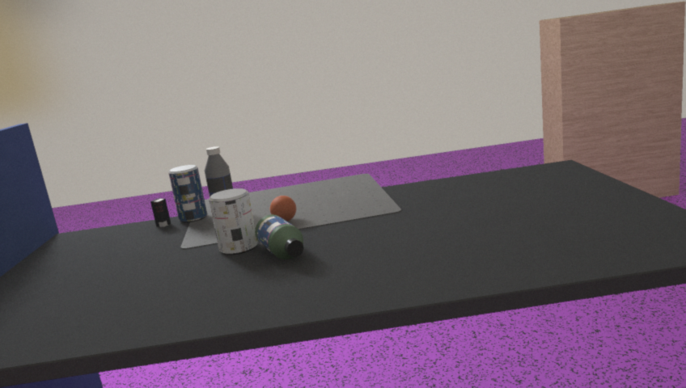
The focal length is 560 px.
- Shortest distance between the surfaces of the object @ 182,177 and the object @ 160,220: 1.9 centimeters
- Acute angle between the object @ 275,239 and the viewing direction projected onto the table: 24°
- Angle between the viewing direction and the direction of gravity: 75°
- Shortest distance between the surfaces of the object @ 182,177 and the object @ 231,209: 21.0 centimeters
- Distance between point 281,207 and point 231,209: 16.1 centimeters
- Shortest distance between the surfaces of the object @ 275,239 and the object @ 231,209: 0.9 centimeters
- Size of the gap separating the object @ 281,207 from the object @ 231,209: 8.4 centimeters
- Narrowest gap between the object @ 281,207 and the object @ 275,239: 9.4 centimeters
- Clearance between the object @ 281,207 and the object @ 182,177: 19.2 centimeters
